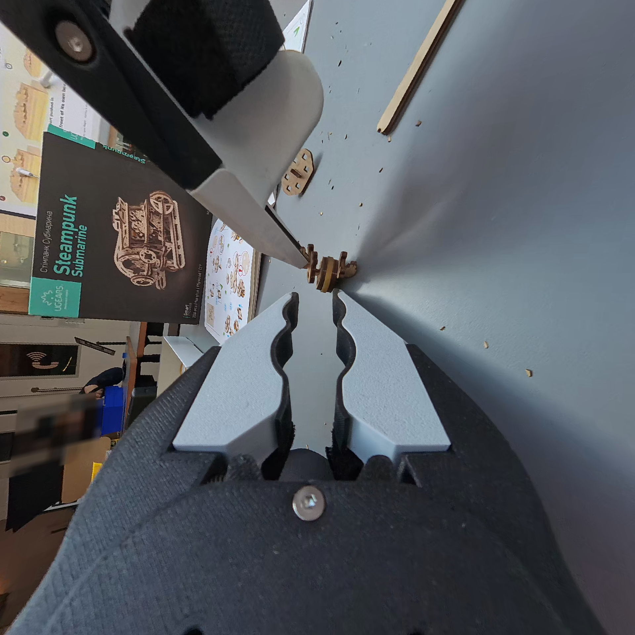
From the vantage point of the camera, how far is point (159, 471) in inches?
2.33

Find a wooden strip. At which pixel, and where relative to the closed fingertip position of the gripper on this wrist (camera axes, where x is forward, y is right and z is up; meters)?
(412, 72), offset (-0.029, 0.045, 0.100)

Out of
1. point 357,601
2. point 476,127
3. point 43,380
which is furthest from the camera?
point 43,380

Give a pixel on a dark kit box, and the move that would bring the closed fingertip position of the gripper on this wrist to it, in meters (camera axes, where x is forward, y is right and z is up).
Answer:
(120,227), offset (0.165, -0.234, 0.093)

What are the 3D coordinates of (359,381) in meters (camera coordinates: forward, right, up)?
(0.080, 0.013, -0.019)

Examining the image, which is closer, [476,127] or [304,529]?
[304,529]

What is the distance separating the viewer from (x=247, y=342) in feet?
0.316

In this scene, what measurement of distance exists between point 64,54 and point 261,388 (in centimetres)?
9.0

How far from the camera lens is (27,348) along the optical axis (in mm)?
3485

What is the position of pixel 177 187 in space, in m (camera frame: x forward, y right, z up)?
(0.347, -0.183, 0.170)

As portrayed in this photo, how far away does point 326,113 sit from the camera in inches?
7.13

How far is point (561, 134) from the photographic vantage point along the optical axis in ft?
0.270

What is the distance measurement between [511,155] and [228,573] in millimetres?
136

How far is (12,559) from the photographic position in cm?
402.8

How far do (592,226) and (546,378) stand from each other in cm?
4.5

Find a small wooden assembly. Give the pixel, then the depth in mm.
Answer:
(326, 270), 142 mm

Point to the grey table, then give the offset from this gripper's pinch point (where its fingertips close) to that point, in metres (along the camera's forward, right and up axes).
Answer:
(498, 240), offset (-0.059, 0.064, 0.013)

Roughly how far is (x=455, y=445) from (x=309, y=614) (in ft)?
0.144

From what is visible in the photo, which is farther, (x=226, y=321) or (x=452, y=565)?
(x=226, y=321)

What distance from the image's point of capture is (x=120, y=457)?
0.203 ft

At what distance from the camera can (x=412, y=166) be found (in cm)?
12.4
